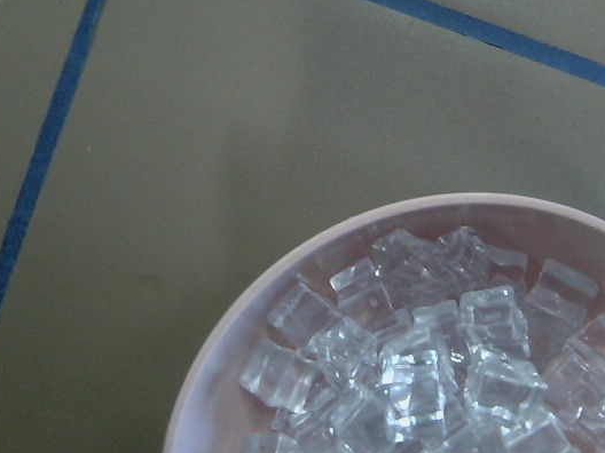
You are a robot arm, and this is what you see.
**From this photo, how wide is the ice at 276,374? I need it in inches. Digits only.**
1.1

**Estimate the camera's range to the ice at 276,374. I need it in inches. Digits only.**
8.7

